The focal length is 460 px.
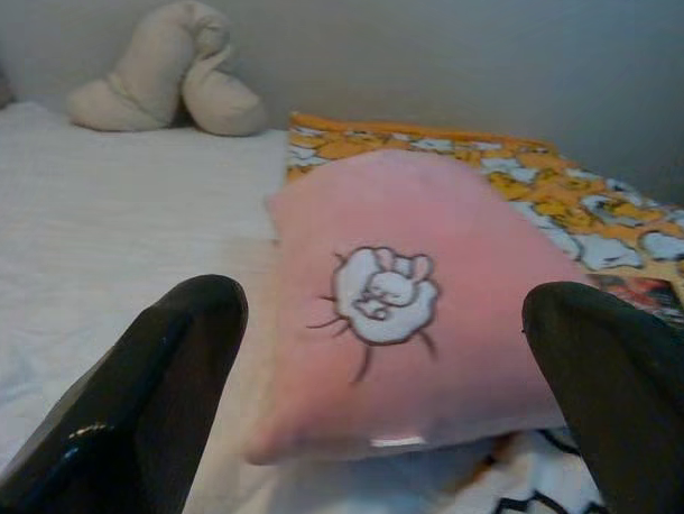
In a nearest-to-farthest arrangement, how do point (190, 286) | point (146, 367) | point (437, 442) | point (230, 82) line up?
point (146, 367), point (190, 286), point (437, 442), point (230, 82)

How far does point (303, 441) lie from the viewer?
25.1 centimetres

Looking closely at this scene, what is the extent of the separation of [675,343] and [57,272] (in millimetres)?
589

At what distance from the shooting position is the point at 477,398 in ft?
0.875

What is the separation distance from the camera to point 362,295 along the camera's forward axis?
0.298 meters

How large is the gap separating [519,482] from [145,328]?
28.8 centimetres

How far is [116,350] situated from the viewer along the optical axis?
6.9 cm

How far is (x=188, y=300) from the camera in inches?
3.25

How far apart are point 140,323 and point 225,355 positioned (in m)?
0.022

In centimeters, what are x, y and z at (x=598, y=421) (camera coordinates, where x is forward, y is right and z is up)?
(7.7, 4.4, -2.8)

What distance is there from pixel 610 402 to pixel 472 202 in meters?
0.326

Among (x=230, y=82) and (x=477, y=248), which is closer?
(x=477, y=248)

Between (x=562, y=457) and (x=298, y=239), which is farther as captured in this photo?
(x=298, y=239)

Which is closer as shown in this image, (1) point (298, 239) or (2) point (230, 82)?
(1) point (298, 239)

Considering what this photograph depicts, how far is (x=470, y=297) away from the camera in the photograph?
28.9 centimetres

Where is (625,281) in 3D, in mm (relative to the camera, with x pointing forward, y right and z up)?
(531, 339, -29)

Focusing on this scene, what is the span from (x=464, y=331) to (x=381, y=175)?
8.20 inches

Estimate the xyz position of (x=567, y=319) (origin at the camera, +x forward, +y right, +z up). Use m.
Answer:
(0.086, 0.044, -0.012)

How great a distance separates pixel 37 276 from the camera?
510mm

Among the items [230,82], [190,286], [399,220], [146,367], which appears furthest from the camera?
[230,82]

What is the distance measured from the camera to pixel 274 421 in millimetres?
253

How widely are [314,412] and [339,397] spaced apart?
0.016 metres

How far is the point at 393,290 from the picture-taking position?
29.8 centimetres
